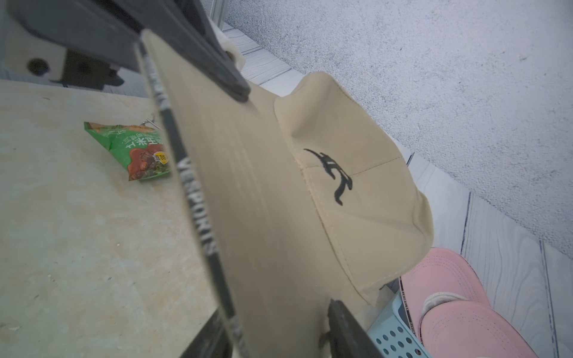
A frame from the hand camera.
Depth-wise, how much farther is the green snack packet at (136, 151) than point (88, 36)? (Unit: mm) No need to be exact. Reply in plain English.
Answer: The depth gap between point (88, 36) and the farther green snack packet at (136, 151) is 253 mm.
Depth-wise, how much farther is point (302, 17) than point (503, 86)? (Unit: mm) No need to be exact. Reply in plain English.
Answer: The depth gap between point (503, 86) and the farther point (302, 17) is 177 mm.
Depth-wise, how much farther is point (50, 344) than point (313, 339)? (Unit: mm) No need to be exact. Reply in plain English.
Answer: The depth gap between point (313, 339) and the farther point (50, 344) is 101 mm.
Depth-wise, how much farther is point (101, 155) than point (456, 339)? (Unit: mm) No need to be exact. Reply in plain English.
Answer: The depth gap between point (456, 339) and the farther point (101, 155) is 50 mm.
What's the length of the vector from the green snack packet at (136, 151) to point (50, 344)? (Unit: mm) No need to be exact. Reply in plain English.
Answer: The 3D distance between the green snack packet at (136, 151) and point (50, 344) comes to 241 mm.
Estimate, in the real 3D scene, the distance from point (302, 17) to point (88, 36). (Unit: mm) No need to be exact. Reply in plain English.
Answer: A straight line from point (302, 17) to point (88, 36) would be 572 mm long.
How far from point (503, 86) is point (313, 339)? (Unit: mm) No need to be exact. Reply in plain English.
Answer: A string stretched from point (313, 339) to point (503, 86) would measure 483 mm.
